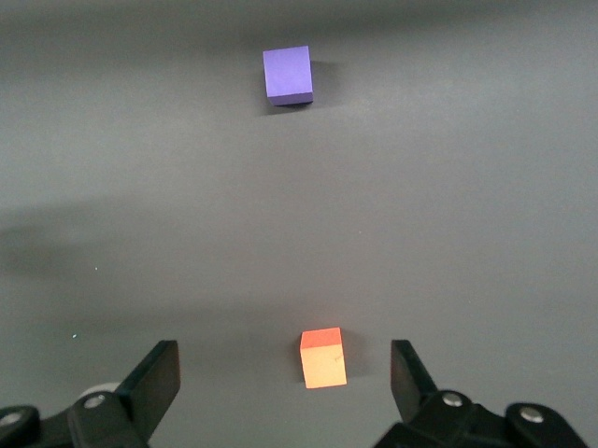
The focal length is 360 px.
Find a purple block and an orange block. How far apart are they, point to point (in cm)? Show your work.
Purple block: at (287, 69), depth ≈ 47.8 cm
Orange block: at (322, 358), depth ≈ 52.5 cm
Offset in the image plane ≈ 40.5 cm
Depth offset = 52.5 - 47.8 = 4.7 cm
Total distance = √(offset in the image plane² + depth offset²) = √(40.5² + 4.7²) = 40.8 cm
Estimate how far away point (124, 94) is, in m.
0.551
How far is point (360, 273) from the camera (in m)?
0.564
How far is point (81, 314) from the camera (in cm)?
60.0
